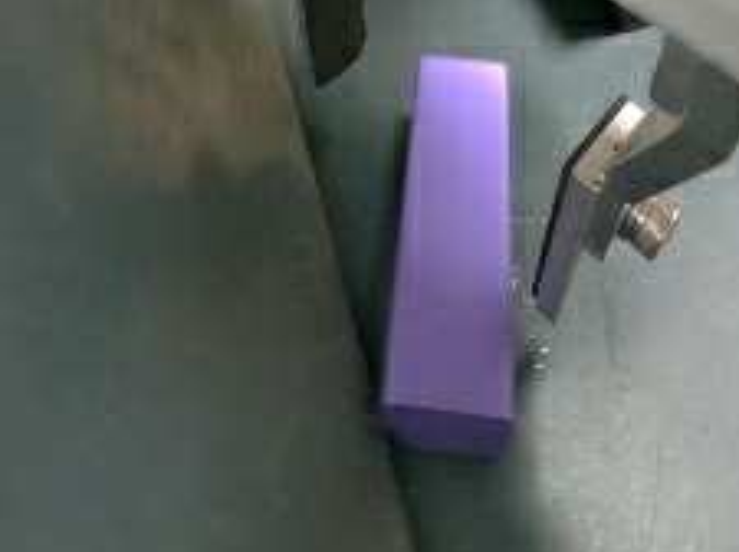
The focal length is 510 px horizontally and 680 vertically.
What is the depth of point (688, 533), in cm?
13.1
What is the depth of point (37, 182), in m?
0.095
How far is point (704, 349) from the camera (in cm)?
15.5
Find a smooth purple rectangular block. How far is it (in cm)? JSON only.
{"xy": [448, 382], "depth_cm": 12.7}
